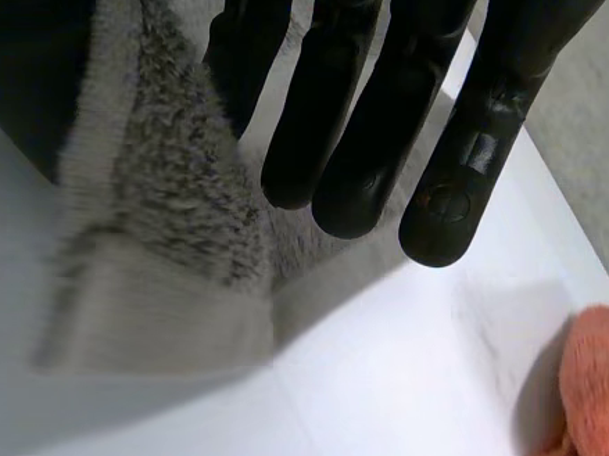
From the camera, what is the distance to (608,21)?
572 mm

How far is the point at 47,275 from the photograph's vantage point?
13.2 cm

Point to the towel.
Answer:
(163, 243)

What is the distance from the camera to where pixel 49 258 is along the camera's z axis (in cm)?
13.5

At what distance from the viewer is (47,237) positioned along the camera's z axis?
137 millimetres

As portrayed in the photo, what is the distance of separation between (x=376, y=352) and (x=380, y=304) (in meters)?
0.03

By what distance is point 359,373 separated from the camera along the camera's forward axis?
207 millimetres

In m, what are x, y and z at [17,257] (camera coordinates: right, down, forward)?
(-0.071, 0.007, 0.129)

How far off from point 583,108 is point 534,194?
14.6cm

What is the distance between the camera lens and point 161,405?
14.0cm

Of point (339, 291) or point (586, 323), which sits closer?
point (339, 291)

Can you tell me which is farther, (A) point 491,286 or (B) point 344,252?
(A) point 491,286

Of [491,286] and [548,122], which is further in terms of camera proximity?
[548,122]

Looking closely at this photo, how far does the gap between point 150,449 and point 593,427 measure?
0.648 feet

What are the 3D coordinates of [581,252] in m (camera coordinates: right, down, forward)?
(0.280, 0.026, 0.570)

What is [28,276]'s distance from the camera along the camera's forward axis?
12.9 centimetres

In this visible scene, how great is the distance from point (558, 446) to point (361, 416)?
0.14m

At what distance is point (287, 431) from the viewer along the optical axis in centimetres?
16.9
